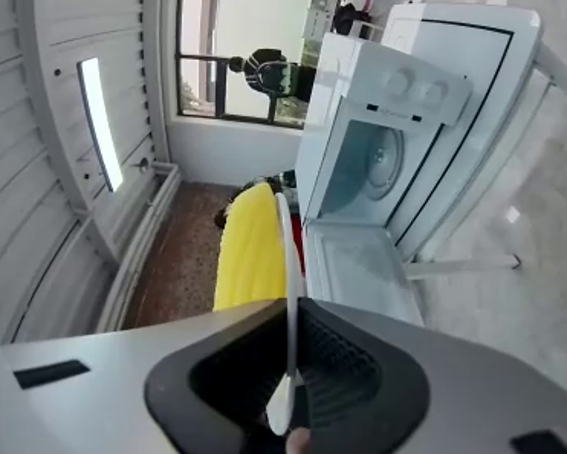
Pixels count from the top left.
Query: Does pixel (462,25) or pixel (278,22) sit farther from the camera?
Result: Pixel (278,22), it's more distant.
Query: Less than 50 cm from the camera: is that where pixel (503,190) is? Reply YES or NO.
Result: NO
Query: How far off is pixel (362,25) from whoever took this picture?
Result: That's 183 cm.
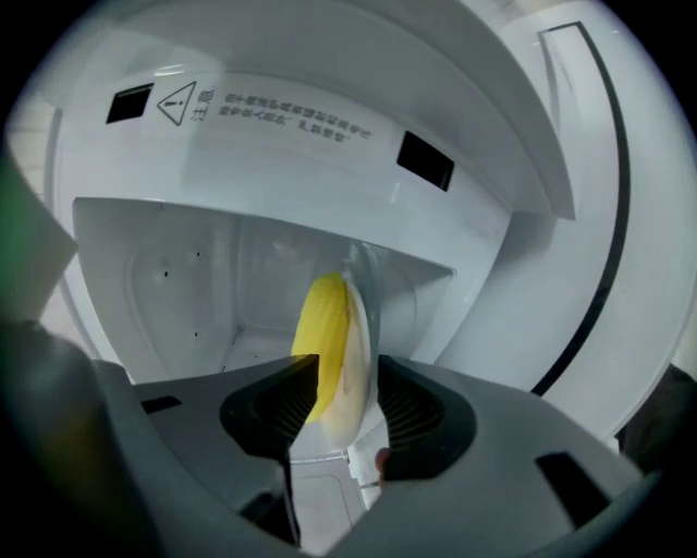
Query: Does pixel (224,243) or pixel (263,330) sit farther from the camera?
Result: Pixel (263,330), it's more distant.
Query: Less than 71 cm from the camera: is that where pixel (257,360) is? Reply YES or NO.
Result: YES
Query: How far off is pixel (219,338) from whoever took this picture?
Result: That's 26 cm.
